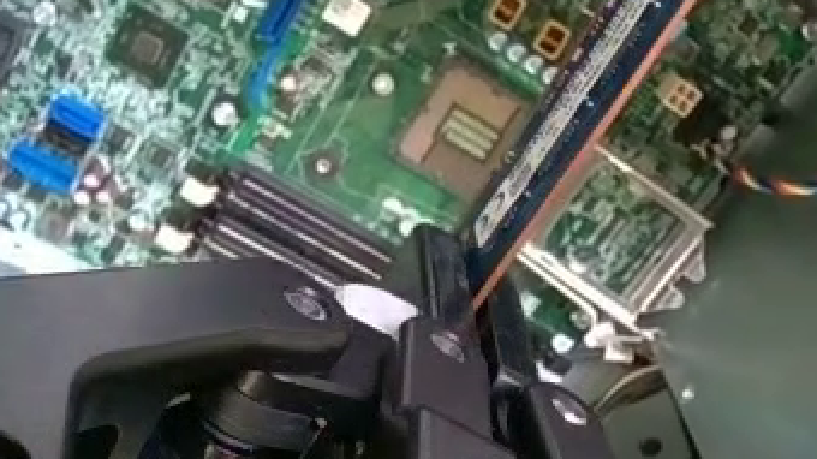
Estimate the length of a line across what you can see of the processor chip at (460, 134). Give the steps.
Physical span ≈ 4.0 cm
Edges: (432, 178), (494, 83)
Apparent span = √((494 − 432)² + (178 − 83)²) = 113 px
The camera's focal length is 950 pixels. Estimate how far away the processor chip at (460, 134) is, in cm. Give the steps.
Depth = focal length × physical span ÷ apparent span = 950 × 4.0 ÷ 113 = 33.6 cm
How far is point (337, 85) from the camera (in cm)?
33.2
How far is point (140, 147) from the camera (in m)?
0.341
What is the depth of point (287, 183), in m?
0.348
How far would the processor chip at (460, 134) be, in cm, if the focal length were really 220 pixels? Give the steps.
Depth = focal length × physical span ÷ apparent span = 220 × 4.0 ÷ 113 = 7.8 cm
